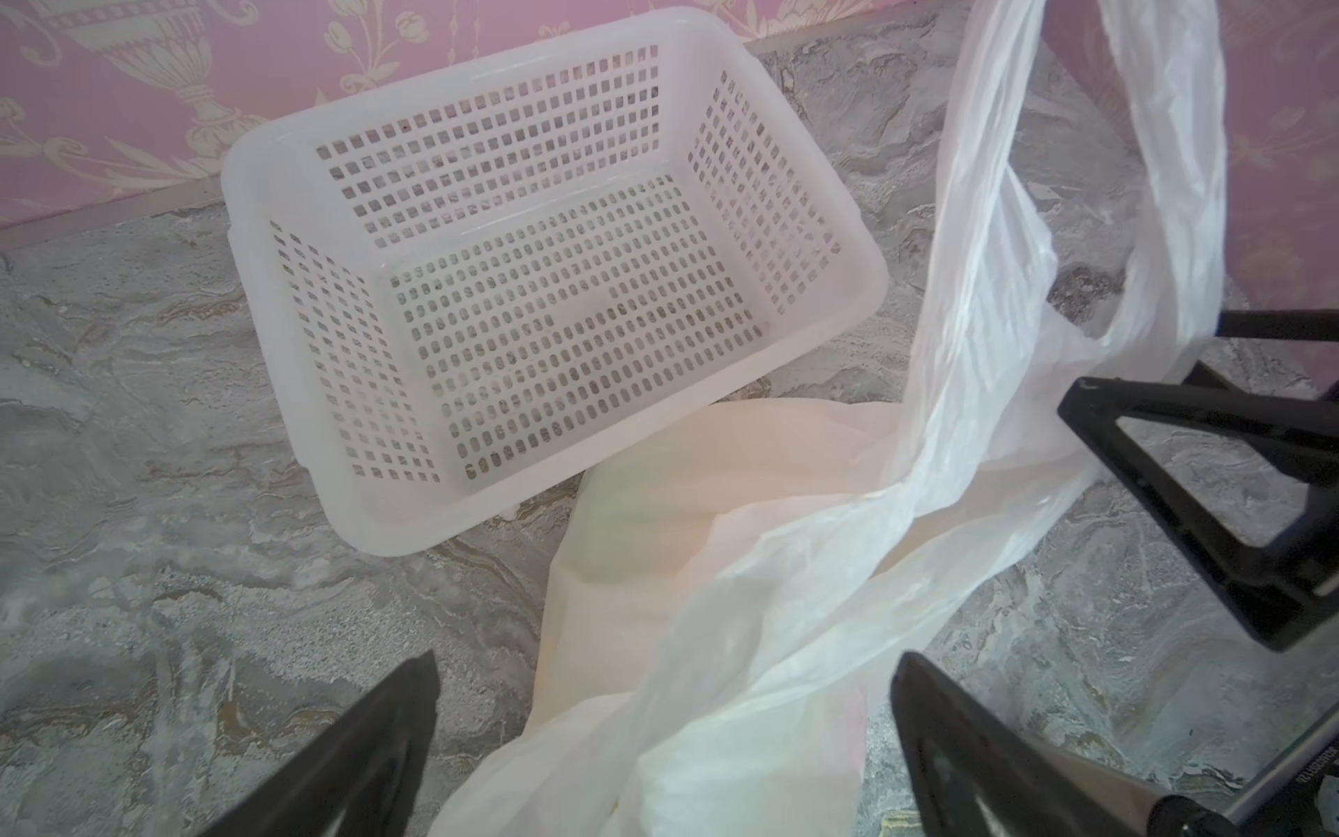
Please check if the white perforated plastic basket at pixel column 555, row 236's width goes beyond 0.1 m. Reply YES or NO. YES.
